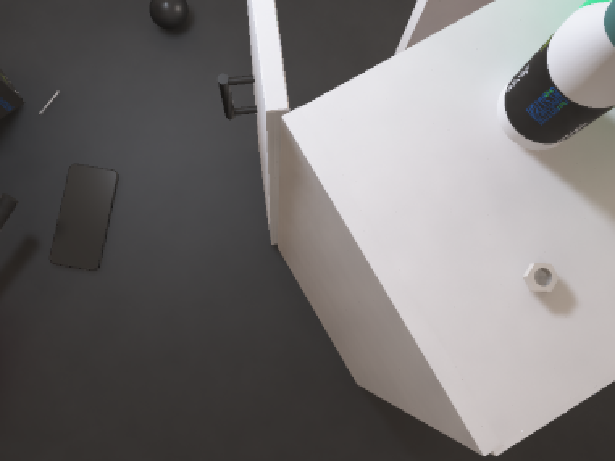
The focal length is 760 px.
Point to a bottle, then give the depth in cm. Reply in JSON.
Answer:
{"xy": [591, 65], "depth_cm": 34.0}

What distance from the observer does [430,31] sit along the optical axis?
0.663 m

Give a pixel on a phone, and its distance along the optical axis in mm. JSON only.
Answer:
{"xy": [84, 216], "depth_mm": 1081}

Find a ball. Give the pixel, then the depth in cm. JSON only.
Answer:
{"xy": [168, 8], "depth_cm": 108.1}

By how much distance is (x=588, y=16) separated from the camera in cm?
34.1

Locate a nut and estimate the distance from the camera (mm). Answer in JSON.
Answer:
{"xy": [549, 274], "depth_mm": 435}

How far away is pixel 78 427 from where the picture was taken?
41.30 inches

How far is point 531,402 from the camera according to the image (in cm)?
42.9

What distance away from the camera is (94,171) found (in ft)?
3.579
